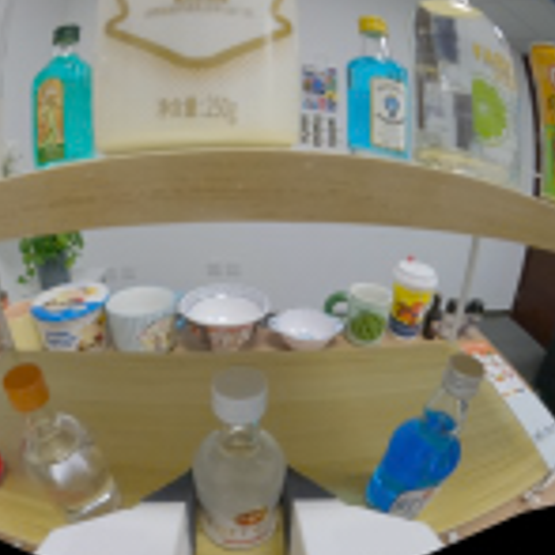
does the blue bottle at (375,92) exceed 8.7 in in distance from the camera nope
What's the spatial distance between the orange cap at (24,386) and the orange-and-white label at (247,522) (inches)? About 4.0 in.
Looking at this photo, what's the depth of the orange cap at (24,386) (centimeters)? Approximately 8.9 cm.
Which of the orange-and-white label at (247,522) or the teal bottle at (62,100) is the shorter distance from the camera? Pretty sure it's the orange-and-white label.
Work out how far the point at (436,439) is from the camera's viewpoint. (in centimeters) Close to 12.2 cm.
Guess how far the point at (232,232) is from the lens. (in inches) Close to 75.5 in.
